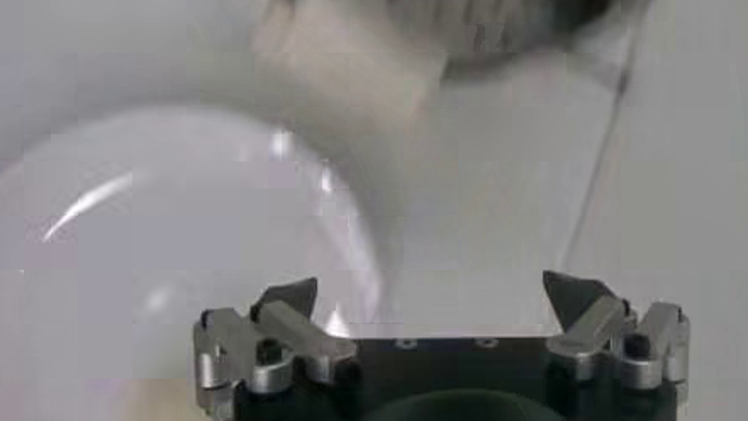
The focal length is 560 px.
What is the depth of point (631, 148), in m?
0.598
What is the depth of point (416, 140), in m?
0.507
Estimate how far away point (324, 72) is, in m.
0.274
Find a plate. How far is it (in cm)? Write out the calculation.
Location: (172, 209)
Endpoints: (38, 148), (164, 378)
Apparent span = √((164 - 38)² + (378 - 148)²) = 262 px
Real span ≈ 18.8 cm
Distance from the camera = focal length × real span / apparent span = 560 × 18.8 / 262 = 40.2 cm
